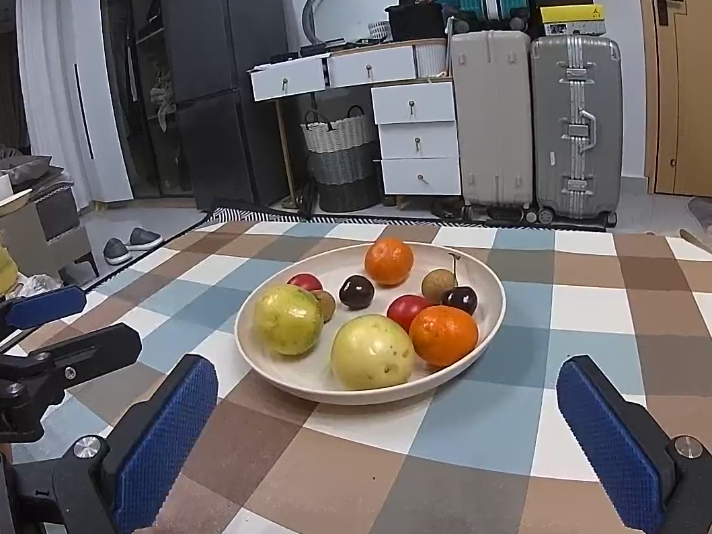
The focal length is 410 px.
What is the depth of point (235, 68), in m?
1.816
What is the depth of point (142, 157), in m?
2.472
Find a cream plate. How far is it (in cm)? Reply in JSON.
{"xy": [309, 376], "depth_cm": 26.0}
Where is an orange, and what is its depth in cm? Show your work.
Pixel: (444, 334)
Edges: (430, 307), (457, 361)
Size in the image = sqrt((457 - 430)^2 + (361 - 307)^2) = 60 px
Real size ≈ 3.6 cm
Depth = focal length * real size / size in the image = 410 * 3.6 / 60 = 24.6 cm
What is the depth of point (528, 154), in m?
1.503
